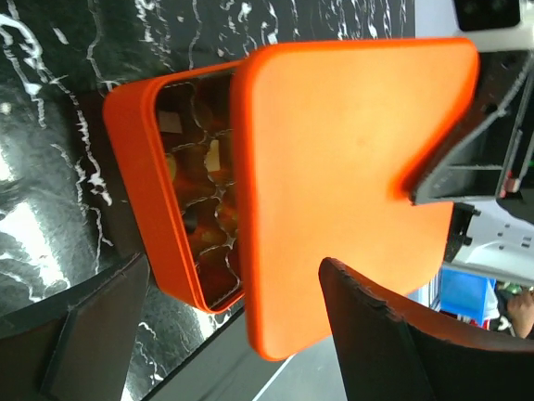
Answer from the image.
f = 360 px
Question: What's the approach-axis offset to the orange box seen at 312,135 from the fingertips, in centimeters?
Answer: ~6.8 centimeters

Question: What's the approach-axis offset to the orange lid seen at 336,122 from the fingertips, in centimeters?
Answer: ~7.8 centimeters

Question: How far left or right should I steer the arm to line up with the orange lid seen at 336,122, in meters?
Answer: 0.053 meters to the right

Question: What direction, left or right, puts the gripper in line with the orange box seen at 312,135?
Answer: Right

